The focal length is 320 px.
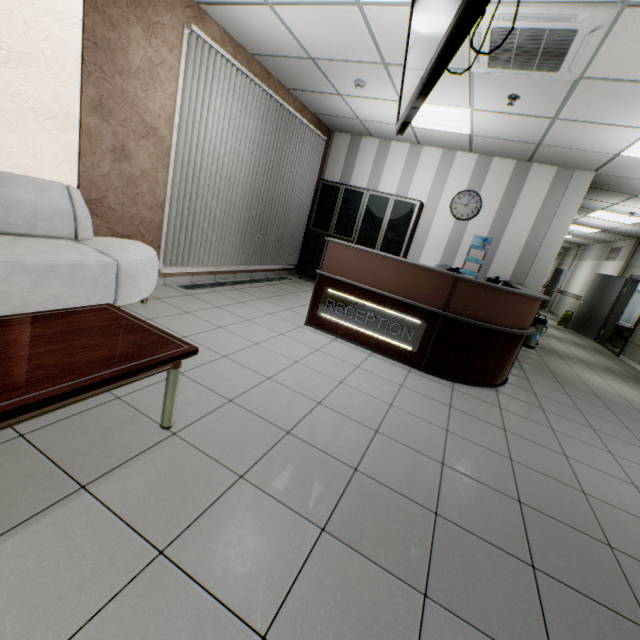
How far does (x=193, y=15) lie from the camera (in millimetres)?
3625

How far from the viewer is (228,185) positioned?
4781mm

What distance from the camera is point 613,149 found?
14.5 ft

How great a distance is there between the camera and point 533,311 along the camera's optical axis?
3.77 m

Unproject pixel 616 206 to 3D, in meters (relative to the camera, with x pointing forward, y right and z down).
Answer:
(7.05, 6.53, -2.50)

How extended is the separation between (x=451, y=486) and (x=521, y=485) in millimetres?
615

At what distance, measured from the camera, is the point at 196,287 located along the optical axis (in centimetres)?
474

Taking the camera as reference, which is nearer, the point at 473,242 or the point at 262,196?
the point at 262,196

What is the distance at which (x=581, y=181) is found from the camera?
5512 mm

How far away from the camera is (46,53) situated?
2.67 metres

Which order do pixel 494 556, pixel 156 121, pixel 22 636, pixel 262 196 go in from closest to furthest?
pixel 22 636
pixel 494 556
pixel 156 121
pixel 262 196

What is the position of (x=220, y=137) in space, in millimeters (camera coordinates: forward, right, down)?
(4355, -1354, -2484)

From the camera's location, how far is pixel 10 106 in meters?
2.60

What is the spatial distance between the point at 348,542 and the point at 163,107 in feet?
14.9

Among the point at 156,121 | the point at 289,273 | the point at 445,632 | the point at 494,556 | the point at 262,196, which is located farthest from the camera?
the point at 289,273

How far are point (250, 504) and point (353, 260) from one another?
9.79ft

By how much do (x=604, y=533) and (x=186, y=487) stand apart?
100 inches

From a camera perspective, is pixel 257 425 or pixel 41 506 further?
pixel 257 425

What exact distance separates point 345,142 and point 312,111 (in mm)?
1169

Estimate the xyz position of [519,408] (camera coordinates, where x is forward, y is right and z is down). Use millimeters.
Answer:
(3553, 2215, 983)

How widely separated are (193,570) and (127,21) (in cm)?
450

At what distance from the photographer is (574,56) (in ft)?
9.05

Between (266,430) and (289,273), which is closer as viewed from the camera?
(266,430)
